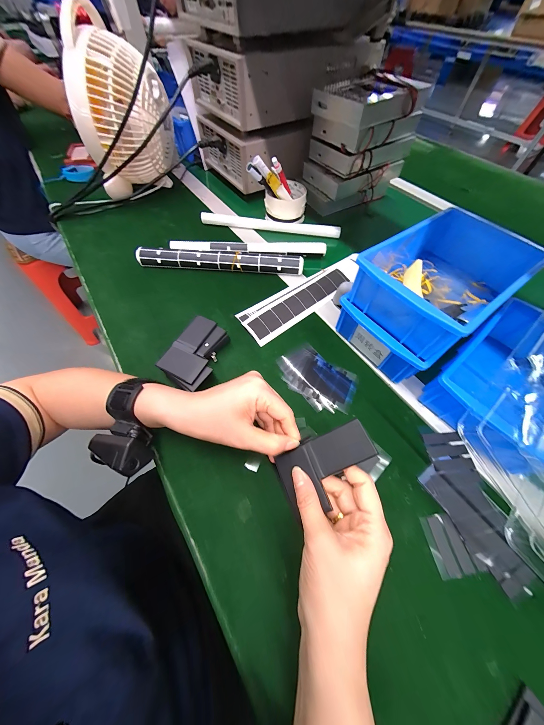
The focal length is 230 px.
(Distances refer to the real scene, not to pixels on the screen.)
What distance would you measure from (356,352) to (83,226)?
62.5 cm

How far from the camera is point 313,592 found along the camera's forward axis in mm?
155

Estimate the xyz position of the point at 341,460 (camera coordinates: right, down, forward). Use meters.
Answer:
(0.062, 0.088, 0.205)

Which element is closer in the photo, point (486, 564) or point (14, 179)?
point (486, 564)

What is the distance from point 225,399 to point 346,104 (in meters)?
0.548

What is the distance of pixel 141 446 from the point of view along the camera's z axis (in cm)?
23.1

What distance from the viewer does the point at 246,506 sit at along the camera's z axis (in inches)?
9.64

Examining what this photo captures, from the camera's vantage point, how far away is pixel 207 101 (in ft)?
1.692

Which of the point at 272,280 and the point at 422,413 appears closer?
the point at 422,413

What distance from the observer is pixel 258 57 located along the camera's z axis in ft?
1.261

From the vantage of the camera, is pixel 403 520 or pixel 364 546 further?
pixel 403 520

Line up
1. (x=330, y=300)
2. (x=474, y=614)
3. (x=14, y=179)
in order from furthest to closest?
(x=14, y=179)
(x=330, y=300)
(x=474, y=614)

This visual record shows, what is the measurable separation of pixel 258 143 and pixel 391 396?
21.83 inches

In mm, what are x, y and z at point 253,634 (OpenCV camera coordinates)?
(-16, 234, 198)

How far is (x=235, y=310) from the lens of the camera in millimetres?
379

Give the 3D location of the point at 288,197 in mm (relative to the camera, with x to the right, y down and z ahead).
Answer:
(33, -332, 464)

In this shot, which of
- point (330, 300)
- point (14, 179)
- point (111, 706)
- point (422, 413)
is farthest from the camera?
point (14, 179)

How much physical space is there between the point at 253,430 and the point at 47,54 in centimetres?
154.3

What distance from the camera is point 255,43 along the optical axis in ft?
1.267

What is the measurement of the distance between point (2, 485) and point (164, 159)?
2.096 ft

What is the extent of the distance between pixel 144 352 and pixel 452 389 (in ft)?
1.294

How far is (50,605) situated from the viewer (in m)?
0.151

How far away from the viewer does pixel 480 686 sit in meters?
0.186
